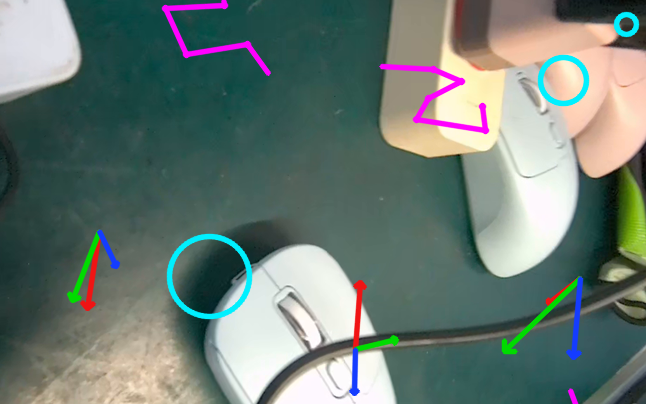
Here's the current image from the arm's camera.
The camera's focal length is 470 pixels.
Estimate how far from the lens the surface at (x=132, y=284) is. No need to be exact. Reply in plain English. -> Roughly 0.14m.
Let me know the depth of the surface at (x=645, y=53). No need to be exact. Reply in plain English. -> It's roughly 0.32m from the lens.
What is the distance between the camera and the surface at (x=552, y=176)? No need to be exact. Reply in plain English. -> 0.24m.
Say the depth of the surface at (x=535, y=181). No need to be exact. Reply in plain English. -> Maybe 0.24m.
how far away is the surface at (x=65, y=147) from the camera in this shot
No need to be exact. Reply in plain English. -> Roughly 0.12m from the viewpoint.
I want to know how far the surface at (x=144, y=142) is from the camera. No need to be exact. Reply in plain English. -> 0.14m.
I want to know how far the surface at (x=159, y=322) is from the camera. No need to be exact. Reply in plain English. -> Roughly 0.15m from the viewpoint.
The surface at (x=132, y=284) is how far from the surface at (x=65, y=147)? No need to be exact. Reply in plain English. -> Around 0.04m, point to point.
